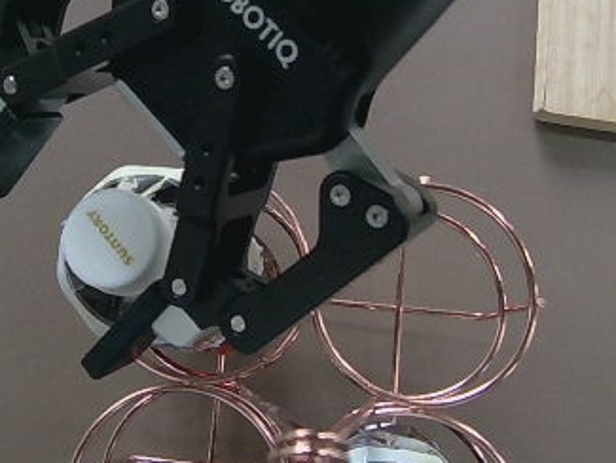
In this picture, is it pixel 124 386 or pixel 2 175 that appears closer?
pixel 2 175

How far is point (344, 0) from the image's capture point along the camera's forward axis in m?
0.187

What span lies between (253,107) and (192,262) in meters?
0.046

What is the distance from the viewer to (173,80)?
21.2 cm

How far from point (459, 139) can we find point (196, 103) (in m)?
0.323

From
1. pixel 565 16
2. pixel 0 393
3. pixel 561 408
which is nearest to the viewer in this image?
pixel 0 393

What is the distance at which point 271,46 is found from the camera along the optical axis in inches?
7.78

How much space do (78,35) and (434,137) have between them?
32.2cm

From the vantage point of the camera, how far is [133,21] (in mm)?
207

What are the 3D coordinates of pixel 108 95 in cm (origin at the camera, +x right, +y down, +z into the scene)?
(-11.4, -7.7, 49.4)

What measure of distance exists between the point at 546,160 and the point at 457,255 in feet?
0.253

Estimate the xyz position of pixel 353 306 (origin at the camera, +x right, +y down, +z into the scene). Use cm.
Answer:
(2.4, 4.0, 48.5)

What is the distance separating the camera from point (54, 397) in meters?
0.462

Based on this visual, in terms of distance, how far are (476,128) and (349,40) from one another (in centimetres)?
33.4

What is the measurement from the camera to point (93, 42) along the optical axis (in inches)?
8.39

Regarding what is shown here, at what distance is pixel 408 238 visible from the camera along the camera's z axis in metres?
0.206

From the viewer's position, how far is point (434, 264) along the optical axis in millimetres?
497

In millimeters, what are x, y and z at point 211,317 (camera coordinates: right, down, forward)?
(-26, 23, 234)

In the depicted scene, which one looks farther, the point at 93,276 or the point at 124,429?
the point at 124,429

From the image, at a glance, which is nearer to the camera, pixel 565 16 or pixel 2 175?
pixel 2 175

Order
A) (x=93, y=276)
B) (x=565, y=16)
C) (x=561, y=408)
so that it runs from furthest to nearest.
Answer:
(x=565, y=16) → (x=561, y=408) → (x=93, y=276)

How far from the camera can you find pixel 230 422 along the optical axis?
469mm

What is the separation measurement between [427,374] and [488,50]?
191 mm
